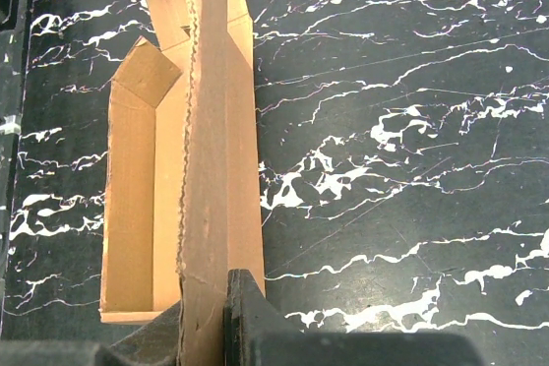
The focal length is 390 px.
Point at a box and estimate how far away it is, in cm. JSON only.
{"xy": [193, 97], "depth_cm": 11.3}
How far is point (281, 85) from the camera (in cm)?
31.5
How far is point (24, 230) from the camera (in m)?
0.33
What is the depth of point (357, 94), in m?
0.30
